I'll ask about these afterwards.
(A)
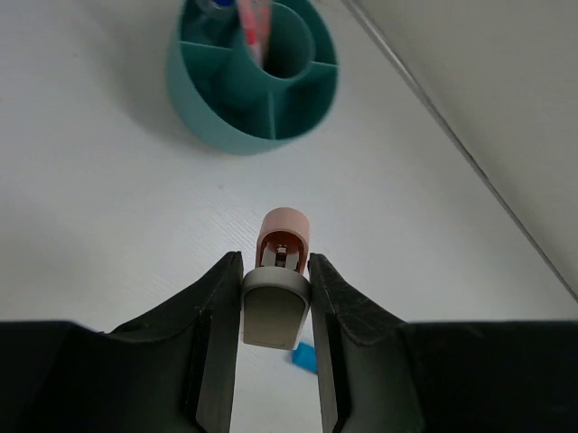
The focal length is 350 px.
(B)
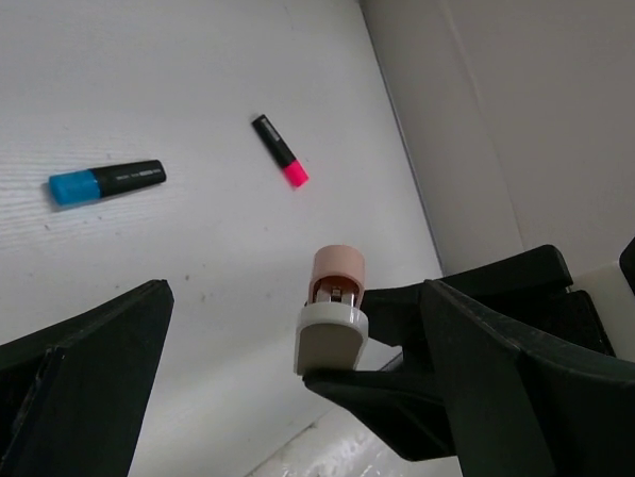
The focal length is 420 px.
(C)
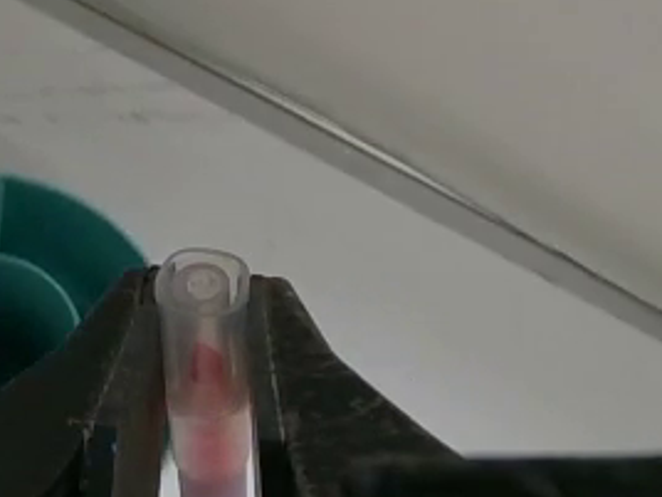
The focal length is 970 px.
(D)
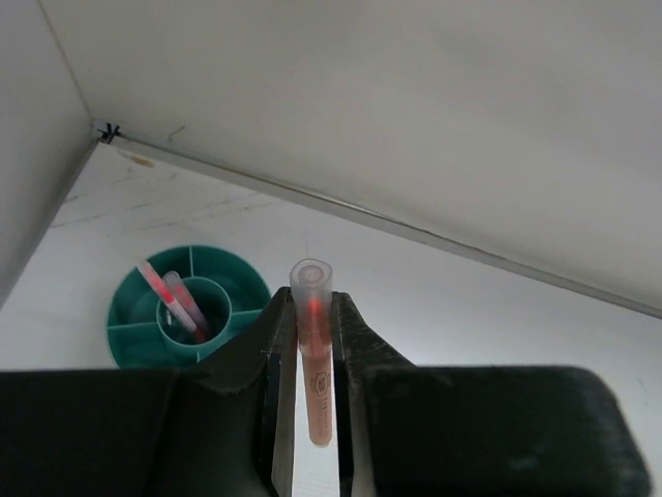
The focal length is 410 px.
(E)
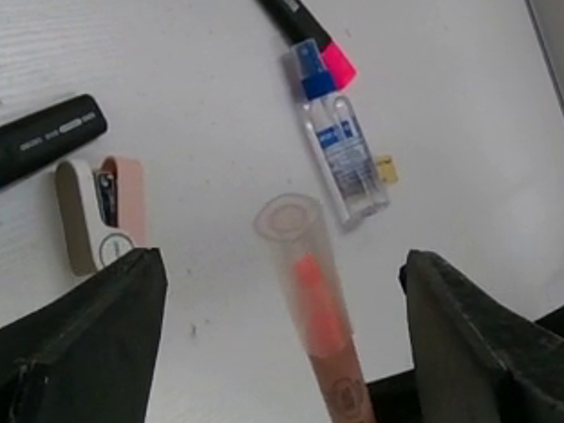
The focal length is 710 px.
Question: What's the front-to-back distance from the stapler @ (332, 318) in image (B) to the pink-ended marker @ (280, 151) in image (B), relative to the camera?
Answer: about 39.5 centimetres

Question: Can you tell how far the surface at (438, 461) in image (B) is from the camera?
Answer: about 67.1 centimetres

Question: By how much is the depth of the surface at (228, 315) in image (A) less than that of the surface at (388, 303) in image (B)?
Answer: 11.7 centimetres

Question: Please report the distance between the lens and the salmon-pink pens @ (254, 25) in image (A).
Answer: about 25.0 centimetres

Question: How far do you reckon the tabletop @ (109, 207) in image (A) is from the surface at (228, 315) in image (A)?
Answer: about 28.7 centimetres

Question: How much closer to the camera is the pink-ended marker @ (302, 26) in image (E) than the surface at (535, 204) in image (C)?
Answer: 7.7 centimetres

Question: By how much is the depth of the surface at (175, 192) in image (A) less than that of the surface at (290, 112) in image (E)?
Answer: 14.4 centimetres

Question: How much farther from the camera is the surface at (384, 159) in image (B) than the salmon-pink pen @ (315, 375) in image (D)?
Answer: 62.6 centimetres

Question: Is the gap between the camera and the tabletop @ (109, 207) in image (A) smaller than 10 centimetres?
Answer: no

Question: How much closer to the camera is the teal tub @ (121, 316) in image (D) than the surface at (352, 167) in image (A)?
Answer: 7.9 centimetres

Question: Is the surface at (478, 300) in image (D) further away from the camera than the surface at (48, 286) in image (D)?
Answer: yes

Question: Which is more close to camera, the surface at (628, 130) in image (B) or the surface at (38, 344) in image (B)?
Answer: the surface at (38, 344) in image (B)

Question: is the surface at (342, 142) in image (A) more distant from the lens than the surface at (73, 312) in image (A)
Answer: yes

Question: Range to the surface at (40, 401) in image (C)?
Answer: about 9.2 centimetres

